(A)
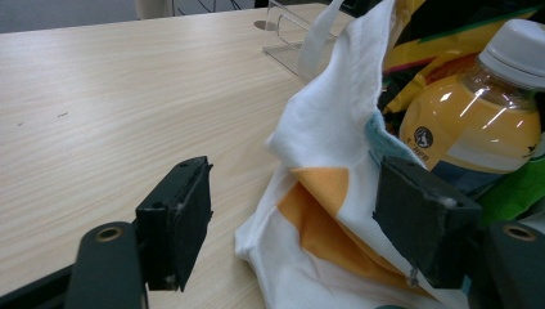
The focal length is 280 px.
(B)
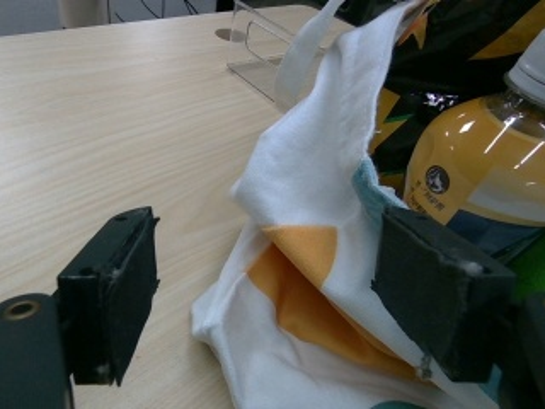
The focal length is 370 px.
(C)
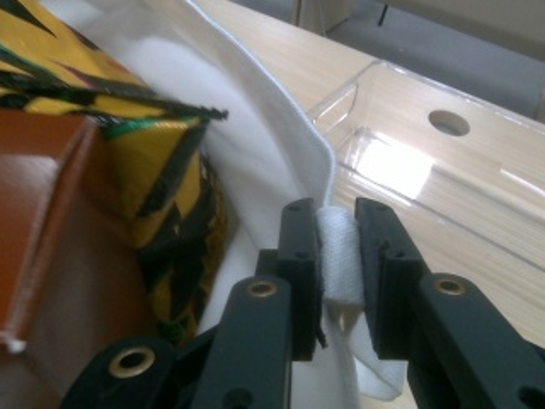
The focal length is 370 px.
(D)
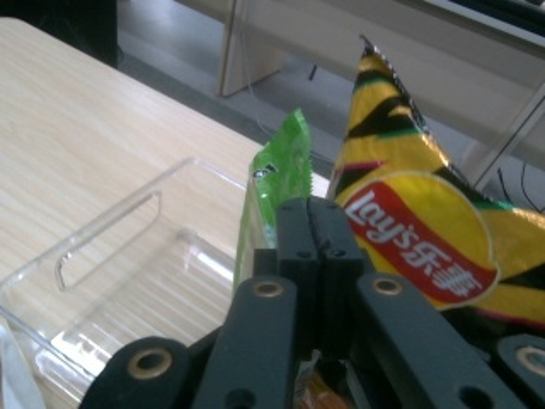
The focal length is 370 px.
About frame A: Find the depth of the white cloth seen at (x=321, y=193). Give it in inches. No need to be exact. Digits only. 7
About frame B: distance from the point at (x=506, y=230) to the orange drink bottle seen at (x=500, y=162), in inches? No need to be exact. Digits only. 1
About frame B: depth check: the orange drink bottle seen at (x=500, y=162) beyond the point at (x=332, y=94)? No
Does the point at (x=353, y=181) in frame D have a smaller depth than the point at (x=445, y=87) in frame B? Yes
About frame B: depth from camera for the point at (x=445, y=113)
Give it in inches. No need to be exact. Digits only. 6
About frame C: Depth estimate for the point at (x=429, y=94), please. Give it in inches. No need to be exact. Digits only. 18
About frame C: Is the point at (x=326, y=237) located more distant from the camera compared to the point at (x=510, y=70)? No
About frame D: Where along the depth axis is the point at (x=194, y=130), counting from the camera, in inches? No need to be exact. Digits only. 17
